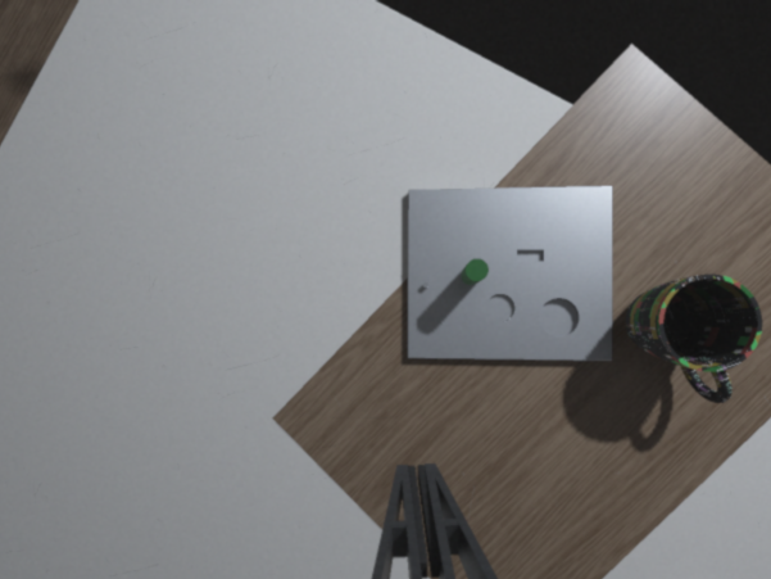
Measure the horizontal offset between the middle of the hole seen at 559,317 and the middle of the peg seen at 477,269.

89mm.

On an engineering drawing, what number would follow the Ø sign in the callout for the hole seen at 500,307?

27mm.

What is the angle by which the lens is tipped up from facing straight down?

5 deg.

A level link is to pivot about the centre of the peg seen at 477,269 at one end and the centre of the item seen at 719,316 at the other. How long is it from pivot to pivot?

177mm.

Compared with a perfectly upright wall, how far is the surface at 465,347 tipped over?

90 deg.

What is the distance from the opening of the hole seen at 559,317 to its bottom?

8mm.

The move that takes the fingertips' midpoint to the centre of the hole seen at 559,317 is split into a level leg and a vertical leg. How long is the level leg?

131mm.

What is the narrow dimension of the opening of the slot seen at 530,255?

10mm.

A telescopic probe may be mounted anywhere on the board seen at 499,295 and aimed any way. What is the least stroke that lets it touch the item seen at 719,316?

13mm.

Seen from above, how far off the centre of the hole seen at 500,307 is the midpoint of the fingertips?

88mm.

